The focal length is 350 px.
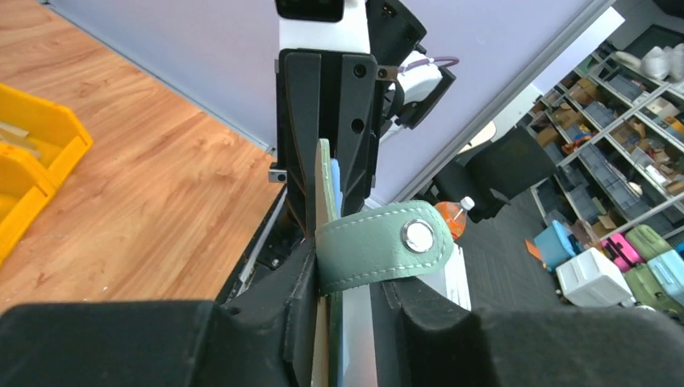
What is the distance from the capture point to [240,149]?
82.5 centimetres

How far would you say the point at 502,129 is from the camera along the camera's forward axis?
132.72 inches

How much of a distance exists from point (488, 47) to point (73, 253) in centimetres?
82.3

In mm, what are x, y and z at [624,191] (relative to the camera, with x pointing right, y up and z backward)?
(3027, 62, -3764)

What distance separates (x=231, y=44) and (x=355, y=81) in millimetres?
742

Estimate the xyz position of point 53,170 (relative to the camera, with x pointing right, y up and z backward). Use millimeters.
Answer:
(-423, 38, -494)

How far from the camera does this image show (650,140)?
391.9 cm

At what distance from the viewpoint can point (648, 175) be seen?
12.071 feet

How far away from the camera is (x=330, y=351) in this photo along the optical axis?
11.2cm

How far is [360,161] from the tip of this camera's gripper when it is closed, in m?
0.10

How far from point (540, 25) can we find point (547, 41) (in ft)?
0.12

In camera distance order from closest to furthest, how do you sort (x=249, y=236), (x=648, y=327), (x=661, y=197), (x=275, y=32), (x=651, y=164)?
(x=648, y=327), (x=249, y=236), (x=275, y=32), (x=661, y=197), (x=651, y=164)

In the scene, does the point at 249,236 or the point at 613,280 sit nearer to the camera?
the point at 249,236

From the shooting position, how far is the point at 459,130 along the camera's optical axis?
0.85 m

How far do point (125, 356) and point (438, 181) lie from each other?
2.44 metres

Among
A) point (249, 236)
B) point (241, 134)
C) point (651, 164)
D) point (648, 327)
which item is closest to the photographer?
point (648, 327)

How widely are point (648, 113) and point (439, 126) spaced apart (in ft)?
15.36

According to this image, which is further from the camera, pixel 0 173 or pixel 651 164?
pixel 651 164

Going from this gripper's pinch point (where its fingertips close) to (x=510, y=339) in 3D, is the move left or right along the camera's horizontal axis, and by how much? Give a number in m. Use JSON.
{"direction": "right", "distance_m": 0.016}

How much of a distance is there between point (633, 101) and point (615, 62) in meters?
0.89

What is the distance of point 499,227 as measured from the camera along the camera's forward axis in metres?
3.57

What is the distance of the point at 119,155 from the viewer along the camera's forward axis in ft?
2.06

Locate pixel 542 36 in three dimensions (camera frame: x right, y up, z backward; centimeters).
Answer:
(39.3, 32.4, -69.6)

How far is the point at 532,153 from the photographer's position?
2.43 meters

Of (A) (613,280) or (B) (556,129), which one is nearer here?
(A) (613,280)

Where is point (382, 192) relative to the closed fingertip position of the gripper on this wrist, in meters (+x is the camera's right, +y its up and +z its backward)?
(0.099, 0.032, -0.846)

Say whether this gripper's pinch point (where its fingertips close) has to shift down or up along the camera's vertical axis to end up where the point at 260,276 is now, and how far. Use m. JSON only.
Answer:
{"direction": "down", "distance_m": 0.127}
